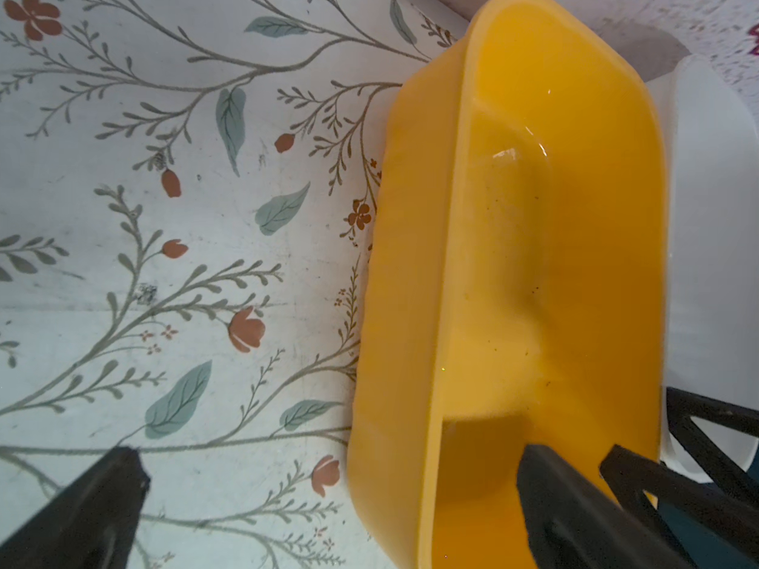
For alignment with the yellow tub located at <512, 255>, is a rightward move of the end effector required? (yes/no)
Yes

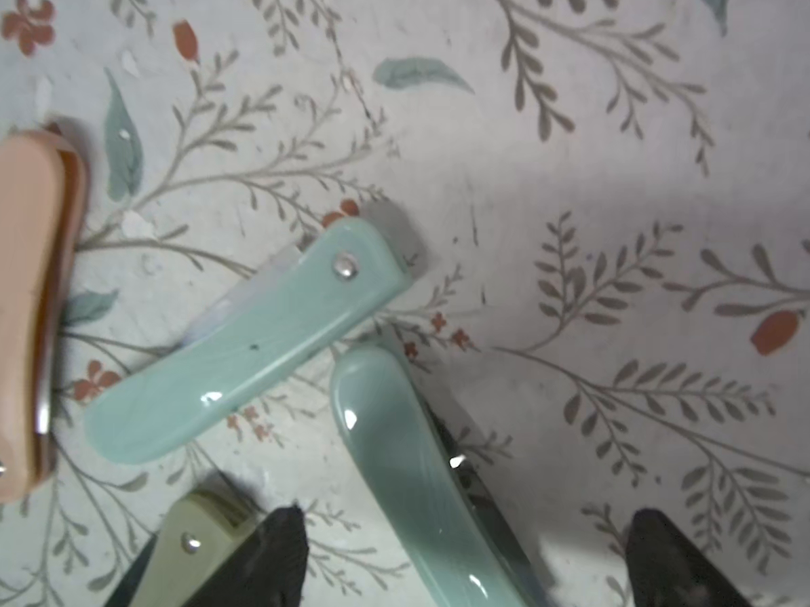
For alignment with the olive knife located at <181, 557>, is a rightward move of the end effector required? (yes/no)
No

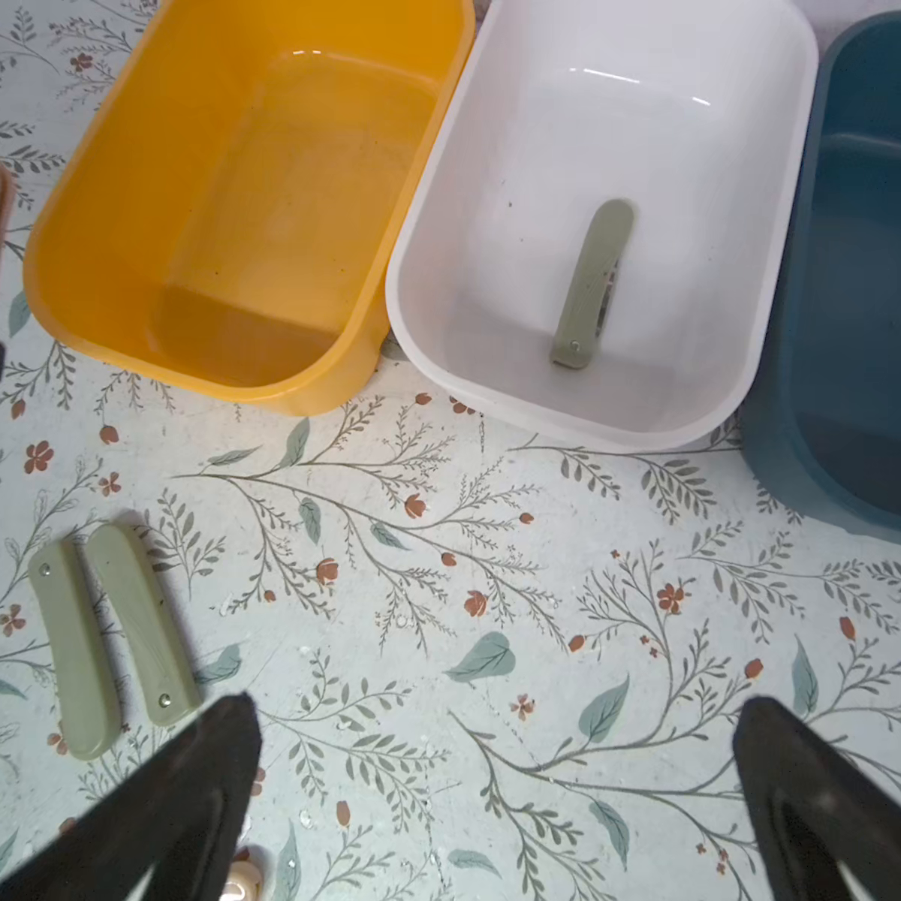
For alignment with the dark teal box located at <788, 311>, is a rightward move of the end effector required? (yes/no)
Yes

